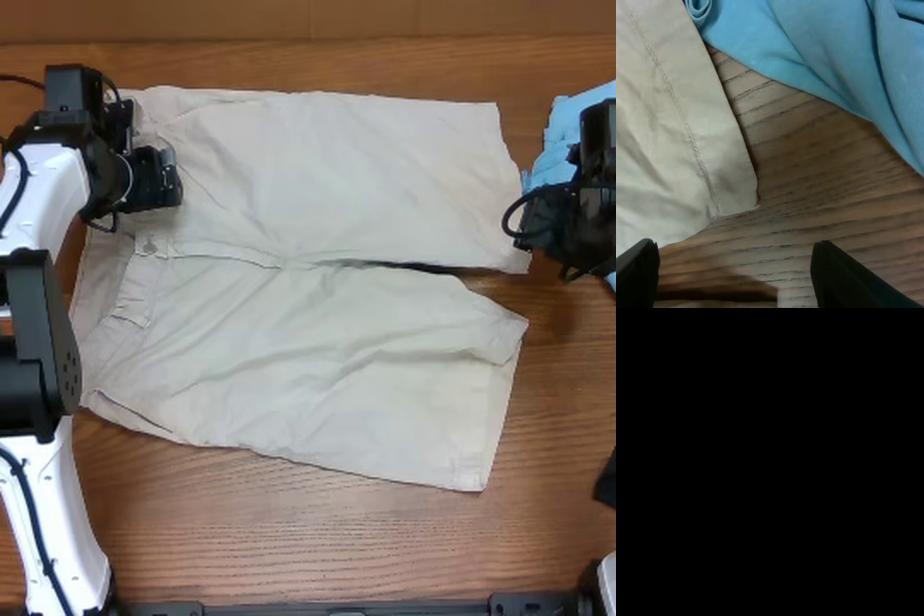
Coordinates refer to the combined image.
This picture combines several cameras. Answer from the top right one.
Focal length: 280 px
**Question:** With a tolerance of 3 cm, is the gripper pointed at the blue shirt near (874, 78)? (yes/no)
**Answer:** No.

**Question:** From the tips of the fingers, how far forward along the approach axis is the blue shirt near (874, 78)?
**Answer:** 5.5 cm or so.

